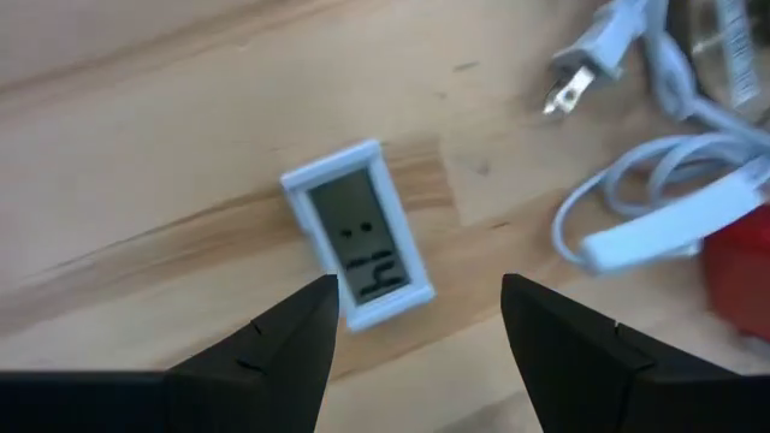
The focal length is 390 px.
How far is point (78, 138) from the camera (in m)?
0.12
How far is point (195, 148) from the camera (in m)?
0.13
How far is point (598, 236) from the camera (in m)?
0.14
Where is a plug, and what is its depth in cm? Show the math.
Position in the image: (586, 64)
Opposite edges: (578, 40), (619, 79)
Span in the image = sqrt((619 - 578)^2 + (79 - 40)^2) = 57 px
Actual span ≈ 2.0 cm
Distance = focal length * actual span / span in the image = 390 * 2.0 / 57 = 13.7 cm
